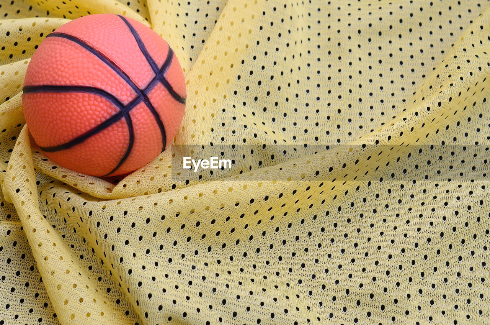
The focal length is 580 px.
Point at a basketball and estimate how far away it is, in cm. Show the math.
Pixel: (103, 94)
Edge pixels: (26, 122), (179, 66)
Apparent size = sqrt((179 - 26)**2 + (122 - 66)**2) = 163 px
Physical size ~ 6.5 cm
Distance from the camera = focal length * physical size / apparent size = 580 * 6.5 / 163 = 23.1 cm
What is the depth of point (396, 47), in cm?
30.9
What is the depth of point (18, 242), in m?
0.258
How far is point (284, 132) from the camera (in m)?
0.288
